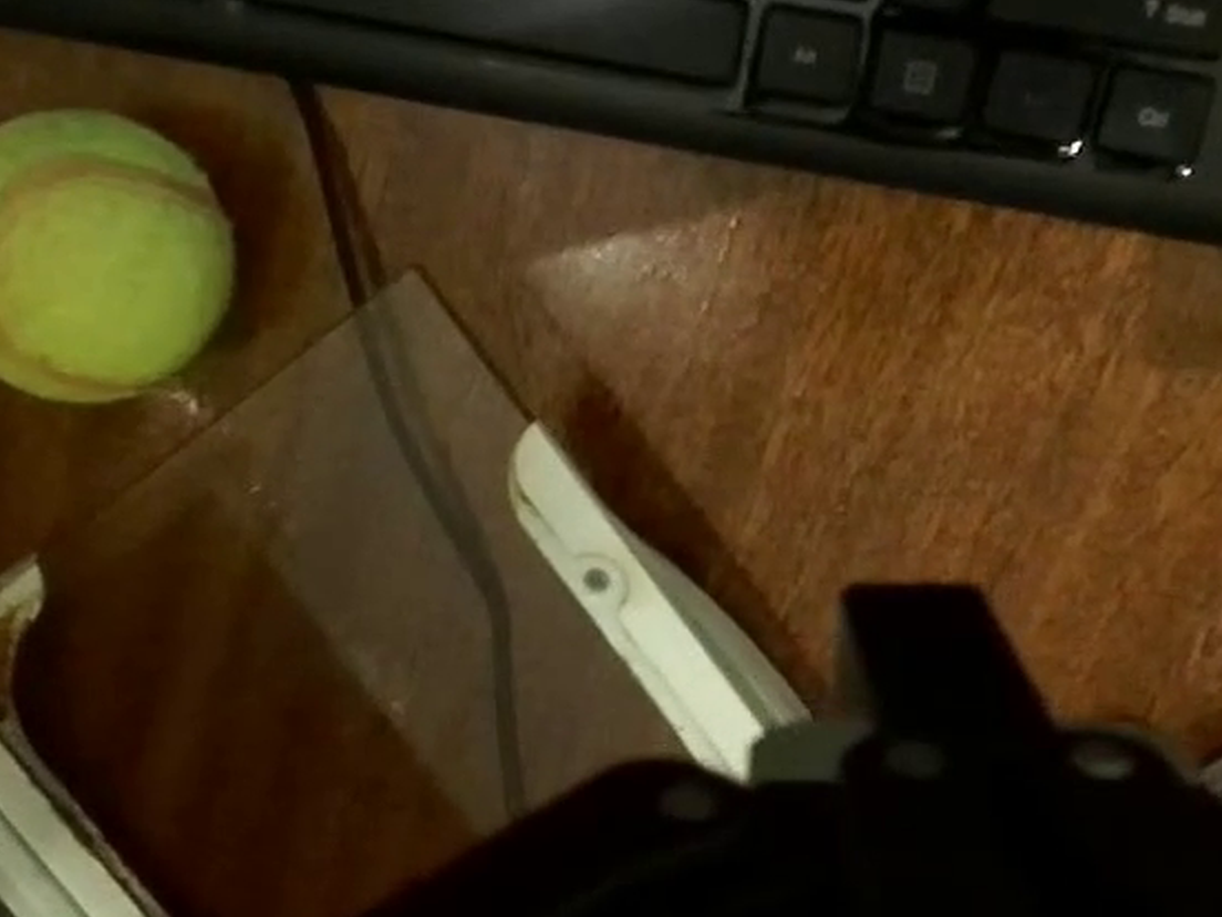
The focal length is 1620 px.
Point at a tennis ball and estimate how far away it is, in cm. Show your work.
Position in the image: (80, 233)
Opposite edges: (79, 111), (79, 402)
Size in pixels = 402 - 111 = 291 px
Actual size: about 6.1 cm
Distance = focal length * actual size / size in pixels = 1620 * 6.1 / 291 = 34.0 cm
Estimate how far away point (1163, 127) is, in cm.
32.8
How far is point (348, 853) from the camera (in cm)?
42.7
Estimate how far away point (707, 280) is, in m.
0.368
